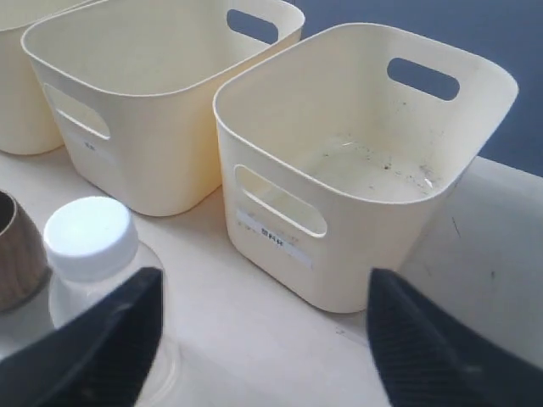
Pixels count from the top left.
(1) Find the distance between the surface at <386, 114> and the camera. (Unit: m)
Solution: 0.463
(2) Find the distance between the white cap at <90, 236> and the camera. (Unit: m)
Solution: 0.188
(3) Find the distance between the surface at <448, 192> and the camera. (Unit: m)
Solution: 0.264
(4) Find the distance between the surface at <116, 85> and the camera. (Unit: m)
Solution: 0.465
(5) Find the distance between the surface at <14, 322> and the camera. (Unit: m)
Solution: 0.318
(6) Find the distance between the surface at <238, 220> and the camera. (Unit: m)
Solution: 0.335
